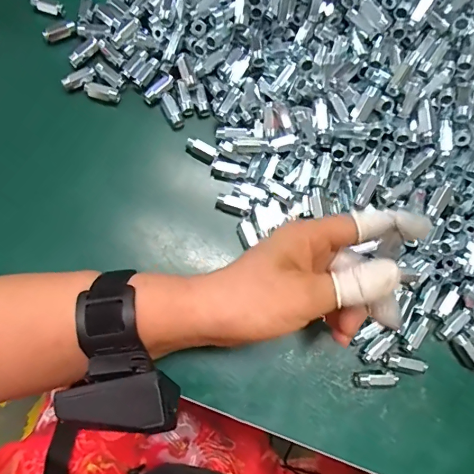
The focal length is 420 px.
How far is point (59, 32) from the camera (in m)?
0.342
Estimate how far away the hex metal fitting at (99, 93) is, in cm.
33.7
